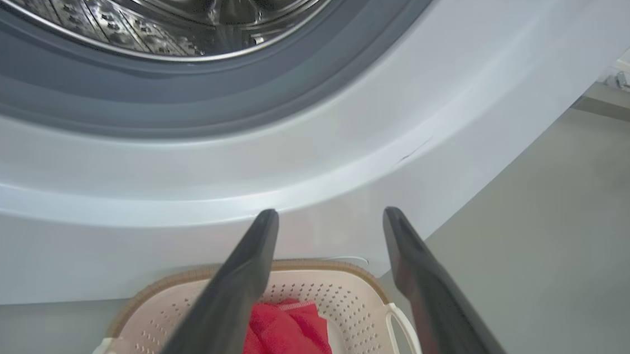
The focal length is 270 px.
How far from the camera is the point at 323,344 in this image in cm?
31.6

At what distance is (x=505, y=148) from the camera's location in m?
0.204

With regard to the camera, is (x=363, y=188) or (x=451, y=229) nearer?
(x=363, y=188)

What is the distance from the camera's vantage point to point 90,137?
22.1 cm

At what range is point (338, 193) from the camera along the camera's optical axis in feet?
0.828

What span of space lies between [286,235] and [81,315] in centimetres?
29.8

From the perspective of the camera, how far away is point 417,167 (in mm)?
229

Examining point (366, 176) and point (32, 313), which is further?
point (32, 313)

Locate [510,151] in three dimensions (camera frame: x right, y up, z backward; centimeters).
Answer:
(15.6, 2.0, -20.5)

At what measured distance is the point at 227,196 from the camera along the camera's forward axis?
0.261m

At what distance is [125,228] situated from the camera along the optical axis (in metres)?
0.269

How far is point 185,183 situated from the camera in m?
0.255

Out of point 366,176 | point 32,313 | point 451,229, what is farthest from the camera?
point 451,229

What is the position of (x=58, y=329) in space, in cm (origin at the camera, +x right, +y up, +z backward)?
(-32.4, -19.2, -33.3)

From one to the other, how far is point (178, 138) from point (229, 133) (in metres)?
0.044

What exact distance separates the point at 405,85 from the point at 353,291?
0.275m

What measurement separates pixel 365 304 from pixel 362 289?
23 millimetres

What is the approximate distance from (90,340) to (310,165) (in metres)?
0.369

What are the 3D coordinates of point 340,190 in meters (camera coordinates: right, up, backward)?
(0.024, -0.013, -0.252)

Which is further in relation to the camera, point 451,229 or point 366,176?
point 451,229

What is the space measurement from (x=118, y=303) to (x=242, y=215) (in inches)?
10.01

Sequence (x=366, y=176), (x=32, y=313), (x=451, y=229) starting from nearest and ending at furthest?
1. (x=366, y=176)
2. (x=32, y=313)
3. (x=451, y=229)

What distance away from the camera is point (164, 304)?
286 mm
